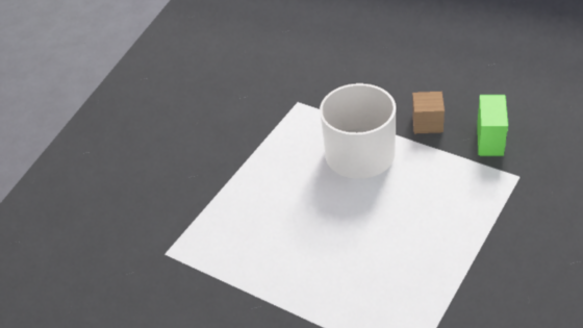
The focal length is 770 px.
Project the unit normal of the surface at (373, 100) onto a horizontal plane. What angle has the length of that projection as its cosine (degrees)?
0°
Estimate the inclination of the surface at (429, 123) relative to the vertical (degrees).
0°
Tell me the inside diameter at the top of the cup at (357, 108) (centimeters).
9 centimetres
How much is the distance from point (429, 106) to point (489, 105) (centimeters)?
8 centimetres
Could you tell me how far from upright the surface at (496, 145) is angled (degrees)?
0°
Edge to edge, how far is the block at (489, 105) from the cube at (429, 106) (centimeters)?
5 centimetres
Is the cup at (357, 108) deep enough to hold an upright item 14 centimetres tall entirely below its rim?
No
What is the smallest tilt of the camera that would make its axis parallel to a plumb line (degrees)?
45°
